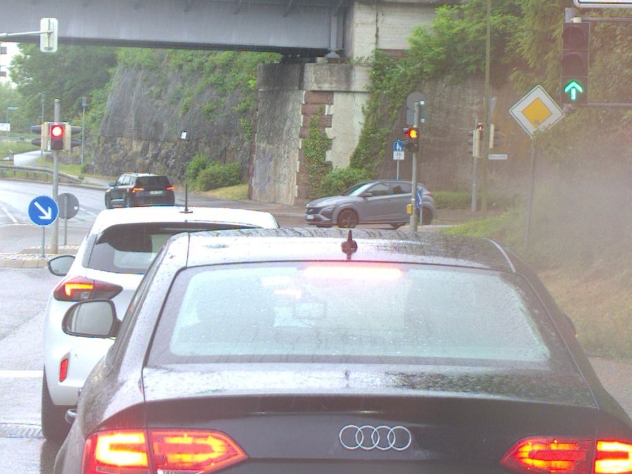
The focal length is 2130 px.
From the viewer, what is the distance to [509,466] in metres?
5.56

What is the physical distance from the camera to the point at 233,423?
5.59 m

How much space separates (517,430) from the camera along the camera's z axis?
218 inches

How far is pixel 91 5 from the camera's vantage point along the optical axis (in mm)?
79231

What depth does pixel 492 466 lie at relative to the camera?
562 cm
